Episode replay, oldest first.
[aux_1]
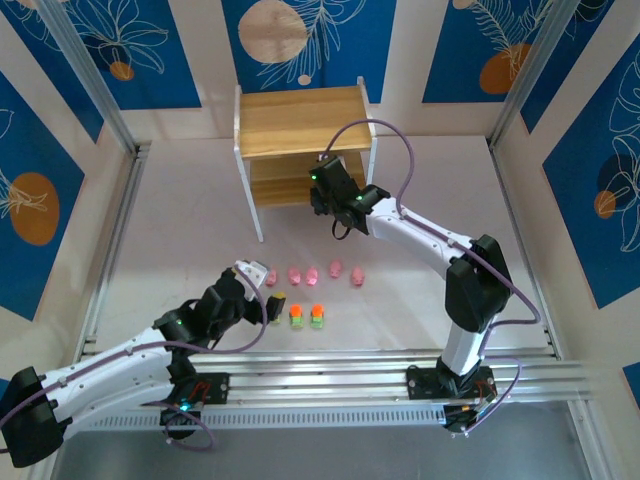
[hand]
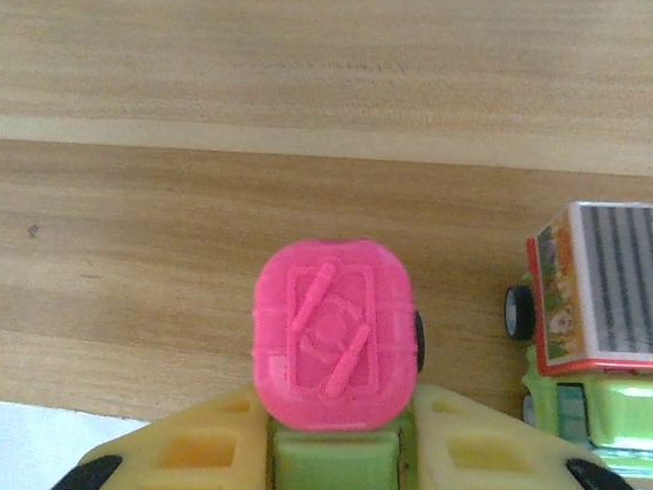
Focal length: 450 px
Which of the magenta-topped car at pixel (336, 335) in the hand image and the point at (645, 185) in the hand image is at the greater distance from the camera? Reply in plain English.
The point at (645, 185) in the hand image is more distant.
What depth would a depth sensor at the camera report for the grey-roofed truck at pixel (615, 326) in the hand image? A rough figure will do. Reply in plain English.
Roughly 0.08 m.
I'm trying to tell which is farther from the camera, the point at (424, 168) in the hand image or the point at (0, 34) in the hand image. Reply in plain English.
The point at (0, 34) in the hand image, I'd say.
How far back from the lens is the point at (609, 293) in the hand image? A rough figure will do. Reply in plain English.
0.08 m or so.
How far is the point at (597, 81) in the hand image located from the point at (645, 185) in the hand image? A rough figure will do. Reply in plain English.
I get 0.04 m.
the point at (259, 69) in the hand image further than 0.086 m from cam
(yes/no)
Yes.
